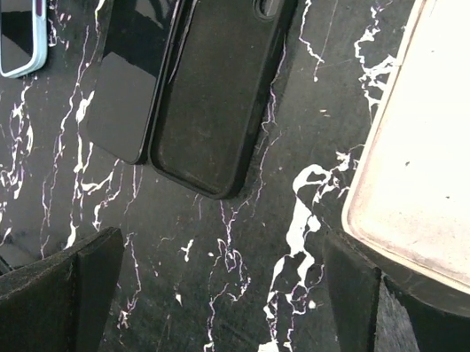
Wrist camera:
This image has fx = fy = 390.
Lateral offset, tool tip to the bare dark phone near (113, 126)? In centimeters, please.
Left by 8.5 centimeters.
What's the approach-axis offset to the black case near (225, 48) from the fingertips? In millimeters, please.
Approximately 132 millimeters.
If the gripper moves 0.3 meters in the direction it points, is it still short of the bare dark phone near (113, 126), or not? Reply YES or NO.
NO.
